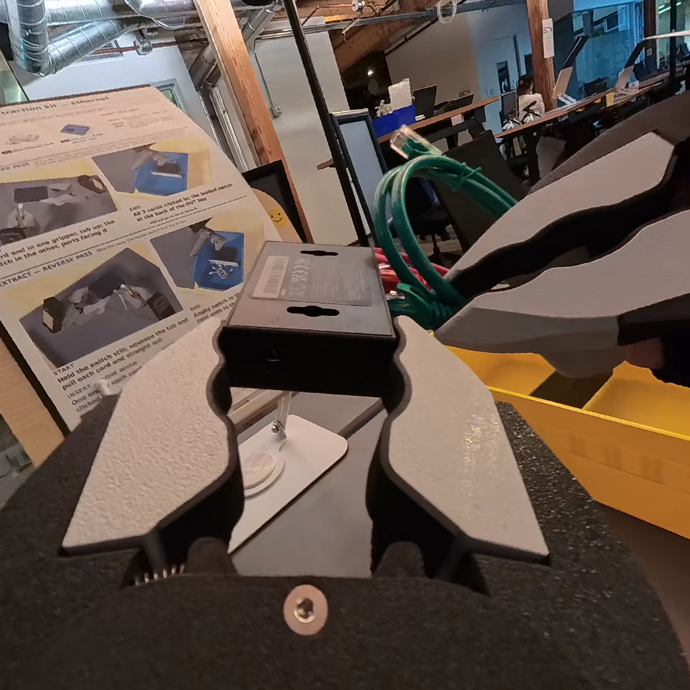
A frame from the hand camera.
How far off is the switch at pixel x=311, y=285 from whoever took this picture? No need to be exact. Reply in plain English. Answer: 14 centimeters or so.
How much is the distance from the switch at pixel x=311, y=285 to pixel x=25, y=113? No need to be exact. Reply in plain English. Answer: Somewhere around 49 centimeters.
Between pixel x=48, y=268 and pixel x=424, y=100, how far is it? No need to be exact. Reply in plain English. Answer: Approximately 297 centimeters.
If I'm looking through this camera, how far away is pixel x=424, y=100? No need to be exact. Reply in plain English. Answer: Depth: 268 centimeters.
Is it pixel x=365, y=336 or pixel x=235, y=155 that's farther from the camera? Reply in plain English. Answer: The farther one is pixel x=235, y=155.
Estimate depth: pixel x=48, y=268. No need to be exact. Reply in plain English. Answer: Around 32 centimeters.
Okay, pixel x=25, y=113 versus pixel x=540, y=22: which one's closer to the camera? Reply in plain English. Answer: It's pixel x=25, y=113.
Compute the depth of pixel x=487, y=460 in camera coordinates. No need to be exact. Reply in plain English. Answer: Looks like 8 centimeters.
